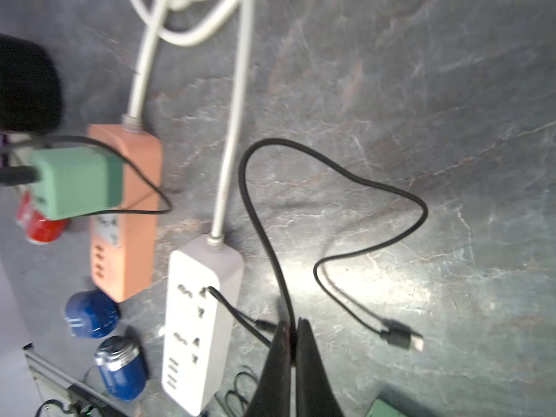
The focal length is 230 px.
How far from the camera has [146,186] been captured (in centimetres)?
20.8

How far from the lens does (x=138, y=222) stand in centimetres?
21.8

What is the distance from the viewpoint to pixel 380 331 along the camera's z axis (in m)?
0.15

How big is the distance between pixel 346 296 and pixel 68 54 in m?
0.33

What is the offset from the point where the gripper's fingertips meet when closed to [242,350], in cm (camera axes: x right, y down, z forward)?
(-3.8, 7.6, 12.9)

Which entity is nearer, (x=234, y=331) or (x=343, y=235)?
(x=343, y=235)

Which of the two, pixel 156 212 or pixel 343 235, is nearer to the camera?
pixel 343 235

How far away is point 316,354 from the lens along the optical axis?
0.253 ft

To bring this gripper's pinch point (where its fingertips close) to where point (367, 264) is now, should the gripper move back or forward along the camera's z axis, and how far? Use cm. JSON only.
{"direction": "forward", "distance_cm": 5.2}

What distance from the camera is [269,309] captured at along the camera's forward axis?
197mm

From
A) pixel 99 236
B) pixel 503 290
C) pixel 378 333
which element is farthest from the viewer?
pixel 99 236

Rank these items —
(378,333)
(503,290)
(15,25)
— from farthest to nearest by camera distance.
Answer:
(15,25) → (378,333) → (503,290)

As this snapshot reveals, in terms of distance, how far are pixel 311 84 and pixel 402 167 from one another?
0.07m

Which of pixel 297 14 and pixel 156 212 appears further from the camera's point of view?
pixel 156 212

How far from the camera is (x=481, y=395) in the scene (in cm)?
13.5

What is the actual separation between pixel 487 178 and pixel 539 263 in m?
0.05

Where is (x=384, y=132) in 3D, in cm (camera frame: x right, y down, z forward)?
(6.0, -4.0, 12.6)

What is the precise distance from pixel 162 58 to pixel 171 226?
13.2 centimetres

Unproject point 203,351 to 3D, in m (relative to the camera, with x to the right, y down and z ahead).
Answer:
(-0.061, 0.110, 0.199)

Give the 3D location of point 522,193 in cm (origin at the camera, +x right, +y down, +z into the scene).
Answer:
(11.7, -0.6, 10.5)

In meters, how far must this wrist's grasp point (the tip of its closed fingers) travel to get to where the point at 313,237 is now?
0.07

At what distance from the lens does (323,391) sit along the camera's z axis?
0.212 ft

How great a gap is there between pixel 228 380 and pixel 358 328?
0.524 ft

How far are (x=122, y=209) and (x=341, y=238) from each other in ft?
0.59

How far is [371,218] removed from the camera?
14.0 centimetres

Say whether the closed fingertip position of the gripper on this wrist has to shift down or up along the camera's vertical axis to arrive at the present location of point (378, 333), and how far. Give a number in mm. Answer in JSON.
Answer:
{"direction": "down", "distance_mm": 30}

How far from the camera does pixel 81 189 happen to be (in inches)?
6.69
